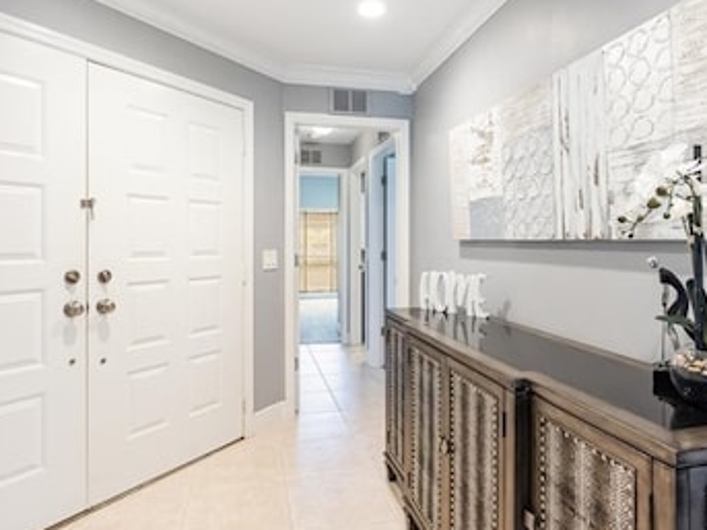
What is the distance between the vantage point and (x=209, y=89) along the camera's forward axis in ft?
9.82

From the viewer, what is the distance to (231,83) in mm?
3180

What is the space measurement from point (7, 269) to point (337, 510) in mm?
1791

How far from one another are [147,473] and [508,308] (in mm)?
2025

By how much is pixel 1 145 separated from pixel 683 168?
235cm

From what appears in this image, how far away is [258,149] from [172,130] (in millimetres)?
704

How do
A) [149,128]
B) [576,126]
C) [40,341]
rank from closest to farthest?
1. [576,126]
2. [40,341]
3. [149,128]

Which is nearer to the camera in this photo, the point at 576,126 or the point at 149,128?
the point at 576,126

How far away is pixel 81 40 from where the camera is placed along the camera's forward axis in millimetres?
2354

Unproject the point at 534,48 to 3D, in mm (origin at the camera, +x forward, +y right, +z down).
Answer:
(2119, 752, -901)

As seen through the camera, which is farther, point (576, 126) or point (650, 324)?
point (576, 126)

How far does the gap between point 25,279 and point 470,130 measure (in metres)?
2.16

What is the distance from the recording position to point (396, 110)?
379 cm

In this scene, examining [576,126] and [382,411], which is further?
[382,411]

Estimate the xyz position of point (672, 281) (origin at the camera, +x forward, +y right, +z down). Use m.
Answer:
(1.21, 0.75, 0.04)

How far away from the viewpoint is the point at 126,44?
2556 millimetres

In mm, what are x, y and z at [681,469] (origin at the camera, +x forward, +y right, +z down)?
(883, 553, 342)

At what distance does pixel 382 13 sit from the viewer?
274cm

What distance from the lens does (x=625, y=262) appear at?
163 cm

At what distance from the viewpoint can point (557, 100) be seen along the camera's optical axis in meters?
1.89

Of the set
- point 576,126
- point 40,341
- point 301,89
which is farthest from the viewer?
point 301,89

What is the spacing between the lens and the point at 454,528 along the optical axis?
176cm

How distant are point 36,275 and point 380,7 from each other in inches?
82.3
